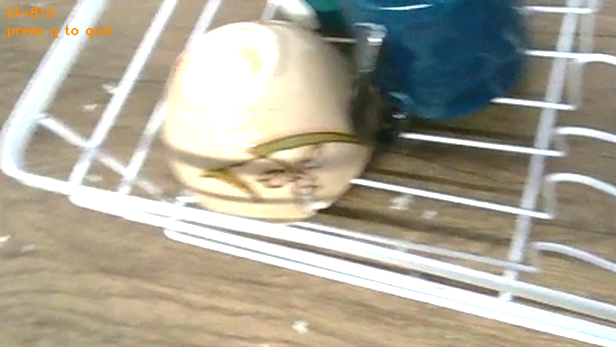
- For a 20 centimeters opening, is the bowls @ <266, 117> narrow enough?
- Yes
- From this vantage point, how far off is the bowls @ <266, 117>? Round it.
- 28 centimeters
